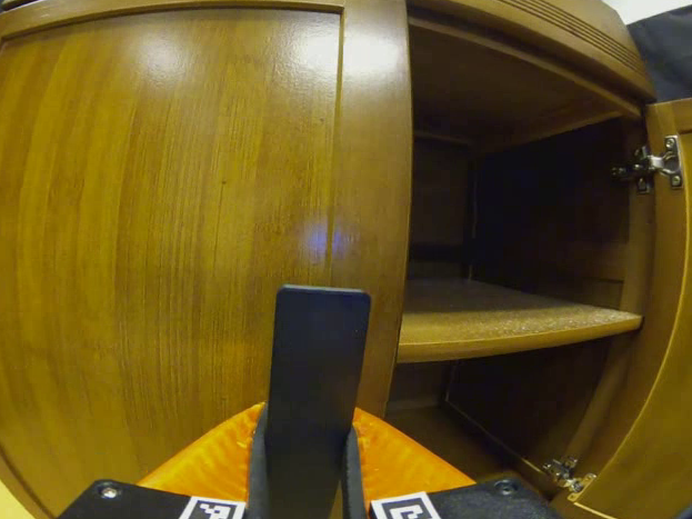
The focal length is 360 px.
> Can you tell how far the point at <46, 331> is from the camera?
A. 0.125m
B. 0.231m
A
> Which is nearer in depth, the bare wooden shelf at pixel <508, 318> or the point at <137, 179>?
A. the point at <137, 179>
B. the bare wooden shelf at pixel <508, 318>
A
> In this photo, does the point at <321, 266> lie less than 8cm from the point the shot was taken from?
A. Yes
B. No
B
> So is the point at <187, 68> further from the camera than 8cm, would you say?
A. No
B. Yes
B
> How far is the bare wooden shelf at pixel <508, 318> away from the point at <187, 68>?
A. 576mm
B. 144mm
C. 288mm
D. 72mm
C
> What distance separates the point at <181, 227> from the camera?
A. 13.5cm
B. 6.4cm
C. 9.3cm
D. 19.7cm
A
